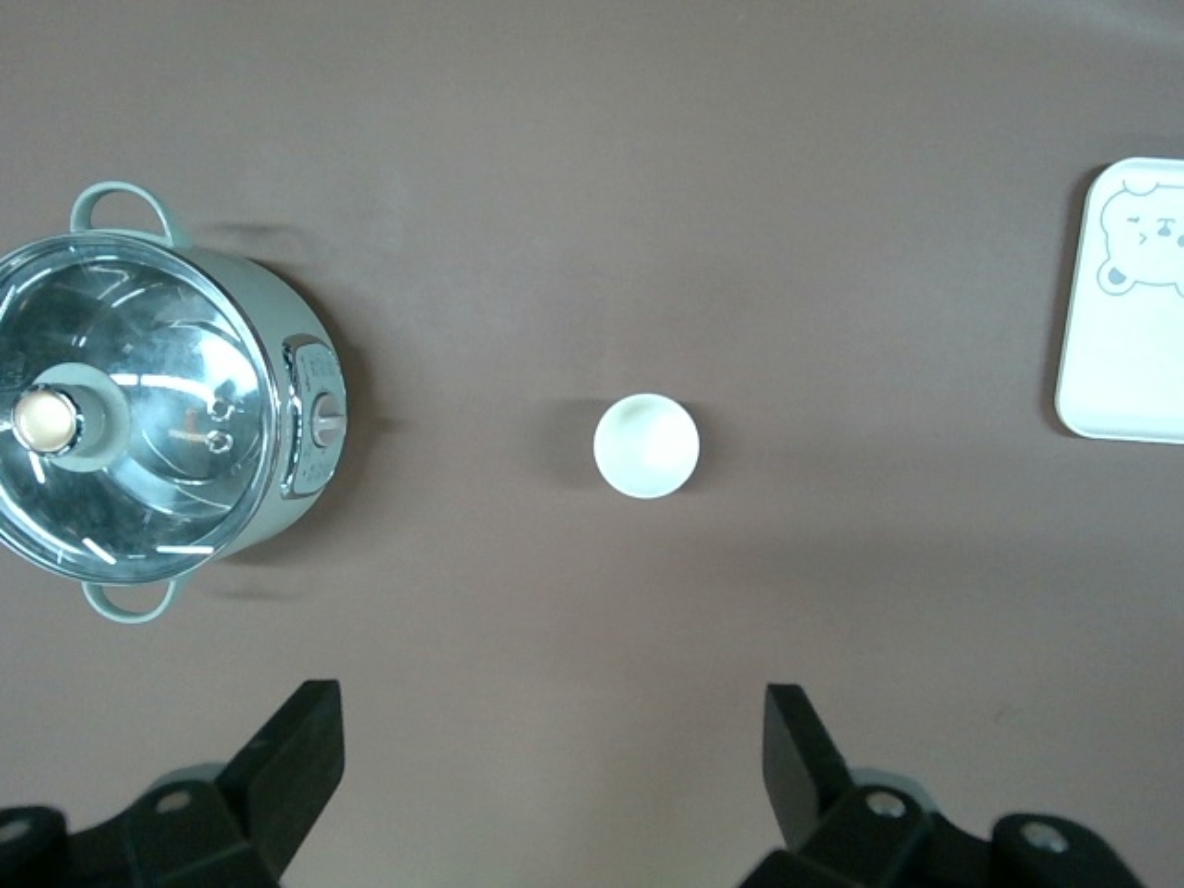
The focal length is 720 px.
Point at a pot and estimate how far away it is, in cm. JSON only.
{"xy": [174, 387], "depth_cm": 51.8}
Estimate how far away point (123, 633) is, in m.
0.650
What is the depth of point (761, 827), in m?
0.650
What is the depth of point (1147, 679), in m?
0.620
